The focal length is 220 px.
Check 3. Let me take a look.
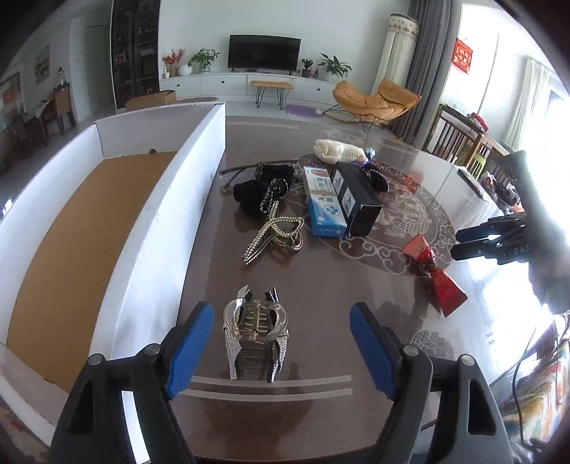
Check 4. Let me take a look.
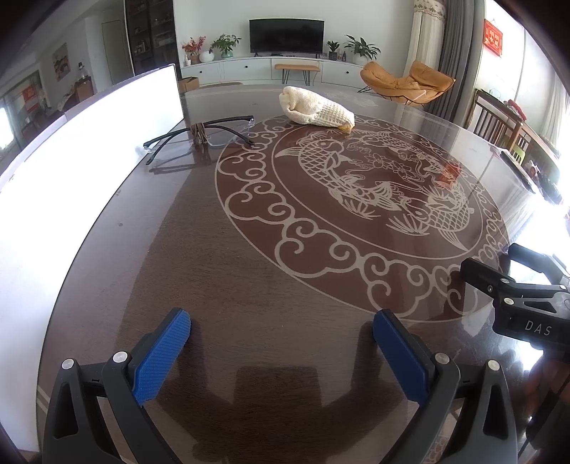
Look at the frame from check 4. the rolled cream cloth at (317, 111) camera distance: 23.6 cm.
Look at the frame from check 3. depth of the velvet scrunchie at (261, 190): 27.4 cm.
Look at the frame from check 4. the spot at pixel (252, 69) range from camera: 198.4 cm.
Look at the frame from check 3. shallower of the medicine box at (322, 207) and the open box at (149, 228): The open box.
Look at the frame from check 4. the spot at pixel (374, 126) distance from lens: 27.7 cm.
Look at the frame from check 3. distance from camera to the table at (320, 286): 23.4 cm.
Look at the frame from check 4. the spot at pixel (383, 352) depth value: 9.1 cm.
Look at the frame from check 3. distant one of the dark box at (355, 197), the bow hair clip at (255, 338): The dark box.
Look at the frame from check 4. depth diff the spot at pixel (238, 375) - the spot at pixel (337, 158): -11.2 cm.
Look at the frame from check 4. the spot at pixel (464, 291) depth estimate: 12.1 cm.
